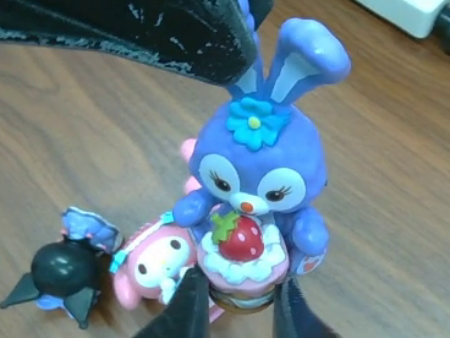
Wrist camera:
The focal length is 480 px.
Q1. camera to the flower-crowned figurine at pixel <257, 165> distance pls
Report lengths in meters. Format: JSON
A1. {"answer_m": 0.116}

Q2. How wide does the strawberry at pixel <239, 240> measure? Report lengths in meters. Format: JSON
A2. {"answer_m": 0.013}

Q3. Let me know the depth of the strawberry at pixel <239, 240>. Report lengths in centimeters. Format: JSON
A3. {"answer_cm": 12.6}

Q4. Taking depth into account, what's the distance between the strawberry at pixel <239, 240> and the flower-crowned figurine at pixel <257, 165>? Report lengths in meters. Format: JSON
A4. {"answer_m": 0.021}

